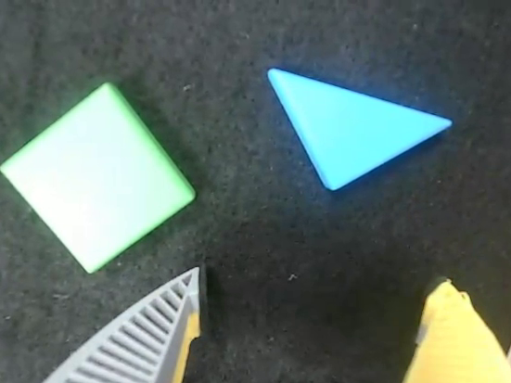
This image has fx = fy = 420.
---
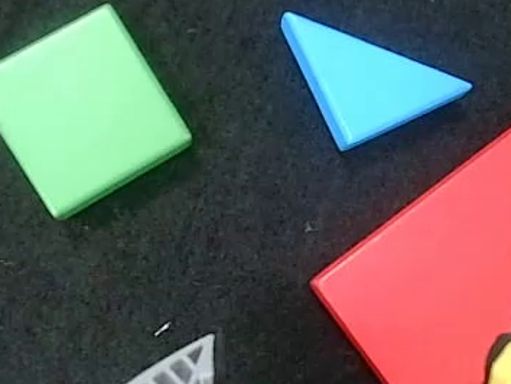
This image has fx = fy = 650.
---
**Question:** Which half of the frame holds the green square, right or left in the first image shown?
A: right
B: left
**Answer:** B

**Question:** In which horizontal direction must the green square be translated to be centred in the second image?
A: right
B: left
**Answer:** A

